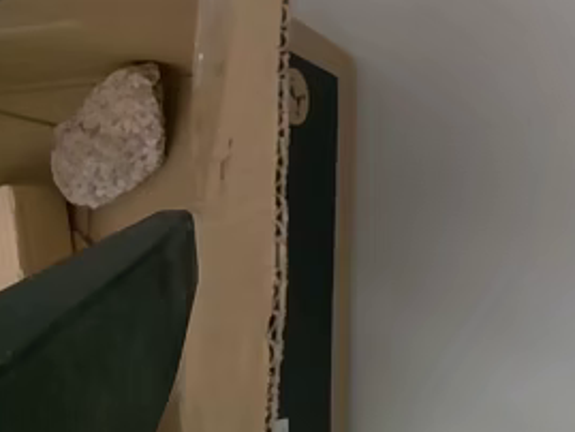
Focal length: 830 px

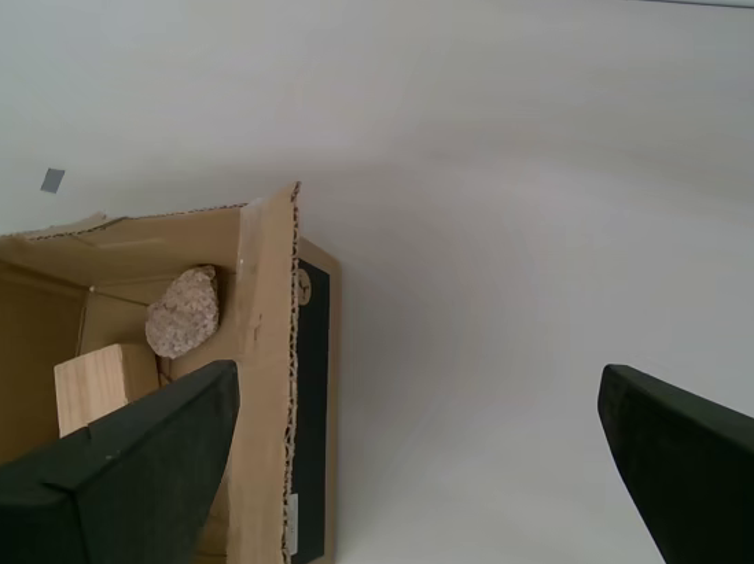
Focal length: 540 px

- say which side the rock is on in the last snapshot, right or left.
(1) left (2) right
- (1) left
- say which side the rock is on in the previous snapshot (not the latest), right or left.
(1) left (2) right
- (1) left
